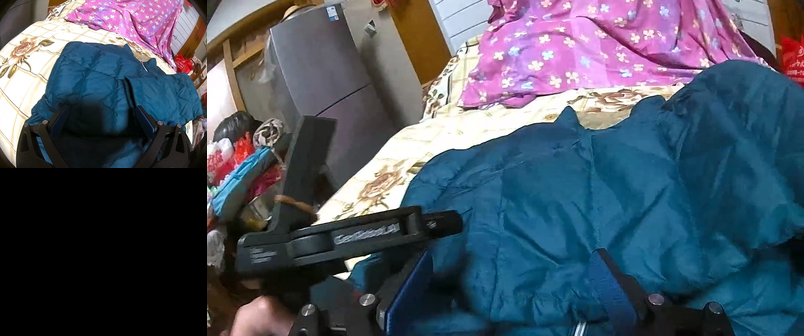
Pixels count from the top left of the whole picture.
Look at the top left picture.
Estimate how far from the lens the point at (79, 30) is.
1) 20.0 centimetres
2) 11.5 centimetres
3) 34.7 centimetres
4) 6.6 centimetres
3
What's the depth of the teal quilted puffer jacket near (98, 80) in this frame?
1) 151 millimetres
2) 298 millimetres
1
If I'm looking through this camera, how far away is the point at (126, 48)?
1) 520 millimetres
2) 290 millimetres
2
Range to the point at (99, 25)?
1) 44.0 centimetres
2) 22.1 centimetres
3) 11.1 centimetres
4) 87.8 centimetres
1
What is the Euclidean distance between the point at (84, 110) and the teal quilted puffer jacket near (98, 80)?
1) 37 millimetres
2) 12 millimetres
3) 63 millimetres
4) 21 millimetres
3
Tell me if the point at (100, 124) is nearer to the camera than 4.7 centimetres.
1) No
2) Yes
1
